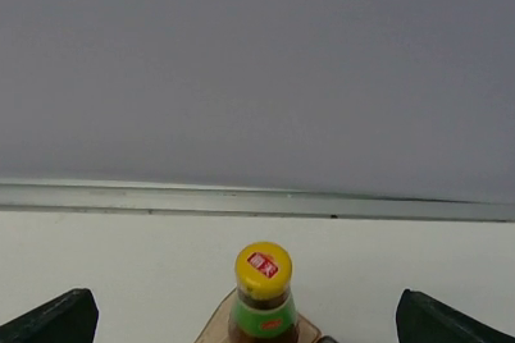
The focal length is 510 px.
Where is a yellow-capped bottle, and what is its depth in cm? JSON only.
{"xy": [263, 330], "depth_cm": 32.2}
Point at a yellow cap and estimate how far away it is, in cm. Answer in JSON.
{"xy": [263, 263], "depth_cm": 28.8}
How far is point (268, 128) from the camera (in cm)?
47.9
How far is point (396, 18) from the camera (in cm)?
36.8
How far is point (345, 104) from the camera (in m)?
0.446
